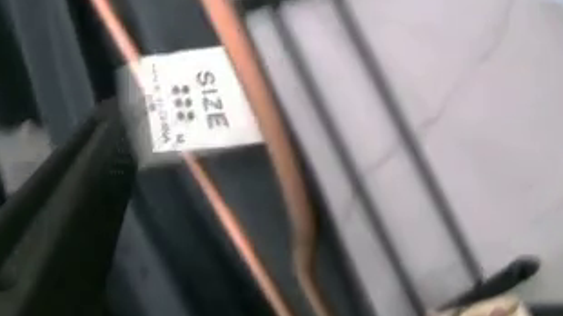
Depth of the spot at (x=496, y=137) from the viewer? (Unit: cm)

It's 120.9 centimeters away.

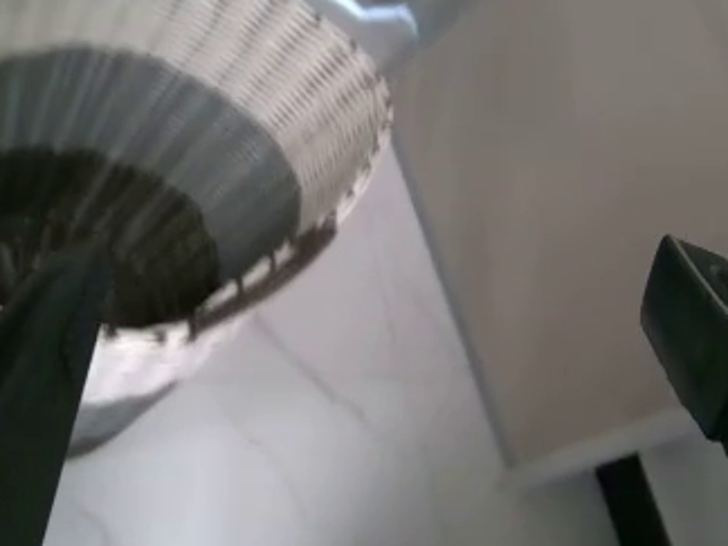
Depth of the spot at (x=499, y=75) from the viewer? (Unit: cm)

It's 124.7 centimeters away.

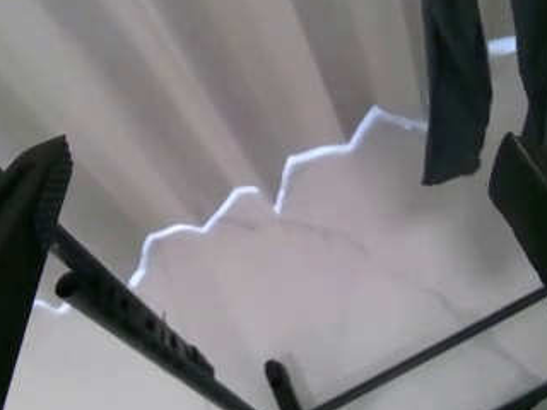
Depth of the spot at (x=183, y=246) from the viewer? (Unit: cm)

It's 135.8 centimeters away.

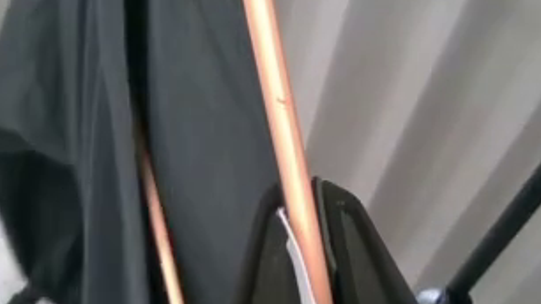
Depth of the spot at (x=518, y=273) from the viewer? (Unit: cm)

It's 124.6 centimeters away.

